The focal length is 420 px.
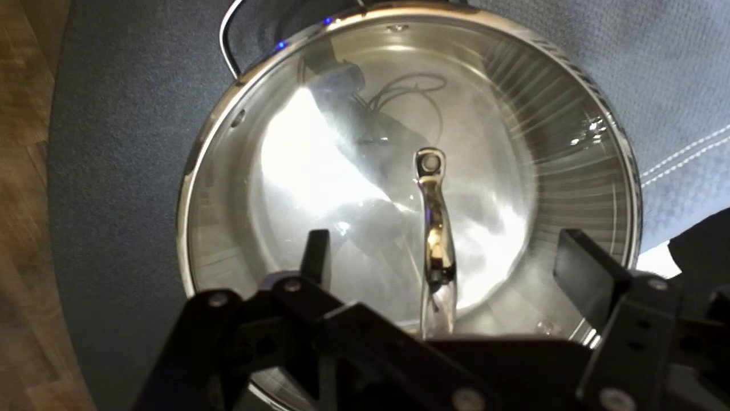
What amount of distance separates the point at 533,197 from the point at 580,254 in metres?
0.178

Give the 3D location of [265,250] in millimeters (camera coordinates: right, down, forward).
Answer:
(-76, 32, 311)

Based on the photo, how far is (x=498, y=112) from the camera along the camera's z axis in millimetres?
294

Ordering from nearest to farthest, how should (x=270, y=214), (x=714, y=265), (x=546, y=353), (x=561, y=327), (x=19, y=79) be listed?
(x=546, y=353), (x=561, y=327), (x=270, y=214), (x=714, y=265), (x=19, y=79)

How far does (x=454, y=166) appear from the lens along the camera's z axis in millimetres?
316

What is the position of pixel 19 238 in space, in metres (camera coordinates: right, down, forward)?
(-1.047, 0.095, 1.259)

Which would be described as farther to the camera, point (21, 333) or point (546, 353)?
point (21, 333)

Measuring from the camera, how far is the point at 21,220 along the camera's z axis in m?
1.245

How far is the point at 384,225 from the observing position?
32.7cm

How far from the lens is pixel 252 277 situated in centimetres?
30.1

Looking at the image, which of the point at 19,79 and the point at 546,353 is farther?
the point at 19,79

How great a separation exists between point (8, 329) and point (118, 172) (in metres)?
1.419

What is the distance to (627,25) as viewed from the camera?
30.5 cm

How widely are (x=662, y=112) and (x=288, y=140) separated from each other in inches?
11.30

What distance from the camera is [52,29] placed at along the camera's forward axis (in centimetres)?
112.5

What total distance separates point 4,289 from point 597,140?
1659 millimetres

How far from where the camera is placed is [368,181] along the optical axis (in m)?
0.318

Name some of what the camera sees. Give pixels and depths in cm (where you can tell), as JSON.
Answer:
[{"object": "shiny arched metal handle", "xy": [436, 228]}, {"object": "lid", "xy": [365, 170], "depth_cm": 31.6}]
